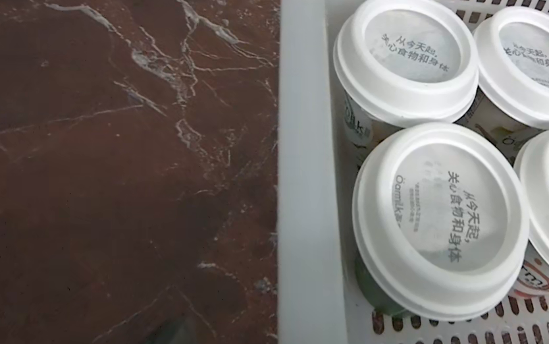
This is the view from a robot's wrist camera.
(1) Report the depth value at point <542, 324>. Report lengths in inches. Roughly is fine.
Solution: Somewhere near 9 in.
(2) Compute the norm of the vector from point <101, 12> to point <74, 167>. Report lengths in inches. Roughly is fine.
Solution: approx 4 in
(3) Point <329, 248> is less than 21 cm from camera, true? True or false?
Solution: true
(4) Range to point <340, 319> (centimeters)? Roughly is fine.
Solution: Looks like 13 cm.
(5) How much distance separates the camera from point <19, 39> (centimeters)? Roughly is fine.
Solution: About 29 cm.
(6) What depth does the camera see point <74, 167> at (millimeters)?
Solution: 256 mm, roughly.
